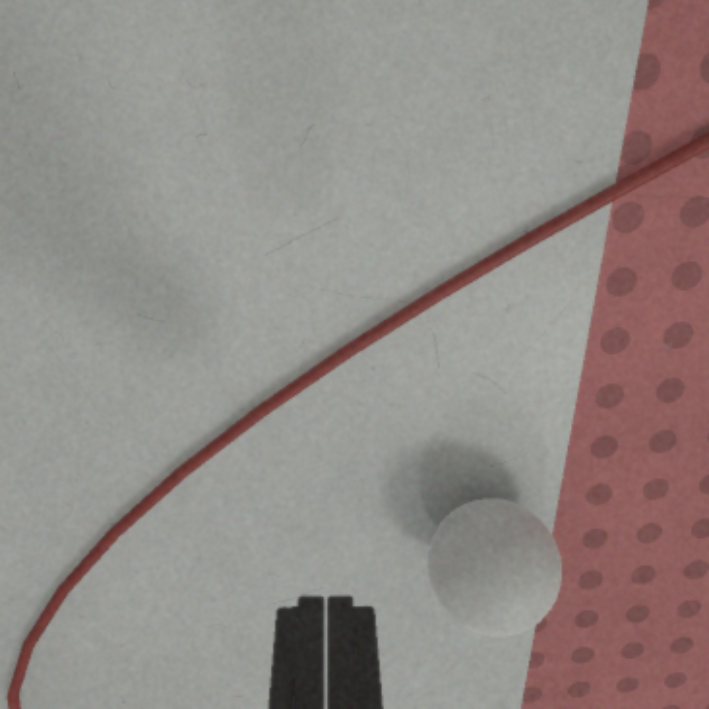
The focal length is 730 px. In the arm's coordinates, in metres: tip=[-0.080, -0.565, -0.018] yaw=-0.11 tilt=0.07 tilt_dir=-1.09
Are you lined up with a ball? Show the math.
Ball: pixel (494, 566)
Going straight down, the gripper lands at: (316, 436)
Offset right in the picture ≈ 0.049 m
Offset up in the picture ≈ -0.022 m
Picture right, in the arm's axes = (cos(yaw), sin(yaw)) = (cos(-0.11), sin(-0.11)) = (0.994, -0.110)
Picture up, in the arm's axes = (-sin(yaw), cos(yaw)) = (0.110, 0.994)
Move = offset right × picture right + offset up × picture up = 0.049 × (0.994, -0.110) + (-0.022) × (0.110, 0.994) = (0.046, -0.027) m
Target = tip + move = (-0.080, -0.565) + (0.046, -0.027) = (-0.034, -0.592) m
Distance to move = √(0.046² + (-0.027)²) = 0.053 m
Lined up (within 0.02 m)? 0.053 ≥ 0.02, so no
